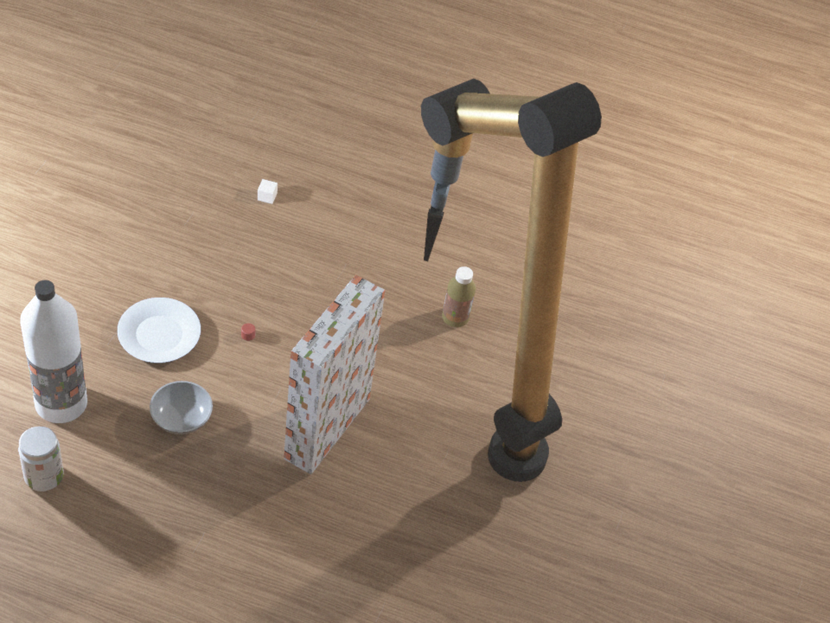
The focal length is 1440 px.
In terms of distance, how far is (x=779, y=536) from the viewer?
2.471m

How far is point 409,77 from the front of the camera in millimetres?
3092

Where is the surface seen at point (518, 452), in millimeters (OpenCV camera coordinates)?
(175, 238, 2447)

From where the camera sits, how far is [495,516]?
2.435 m

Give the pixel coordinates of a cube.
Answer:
[267, 191]

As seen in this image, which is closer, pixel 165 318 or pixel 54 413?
pixel 54 413

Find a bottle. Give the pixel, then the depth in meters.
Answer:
(54, 355), 2.309 meters

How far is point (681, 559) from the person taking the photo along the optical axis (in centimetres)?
242.2

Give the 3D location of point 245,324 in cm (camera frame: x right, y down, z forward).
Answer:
(-30.6, 2.4, 260.4)

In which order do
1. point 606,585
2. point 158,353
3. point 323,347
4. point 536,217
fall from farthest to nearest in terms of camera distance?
point 158,353
point 606,585
point 323,347
point 536,217

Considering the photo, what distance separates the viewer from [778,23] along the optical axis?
3.340m

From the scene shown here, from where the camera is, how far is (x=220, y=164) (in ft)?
9.425

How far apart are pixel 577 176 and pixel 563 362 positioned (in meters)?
0.486

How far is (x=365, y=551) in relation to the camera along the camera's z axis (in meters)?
2.367

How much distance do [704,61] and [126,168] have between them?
4.282 feet

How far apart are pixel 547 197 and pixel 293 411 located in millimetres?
579

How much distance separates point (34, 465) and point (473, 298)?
2.733 feet

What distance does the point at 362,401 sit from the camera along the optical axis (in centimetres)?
251.9

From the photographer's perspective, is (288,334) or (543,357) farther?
(288,334)
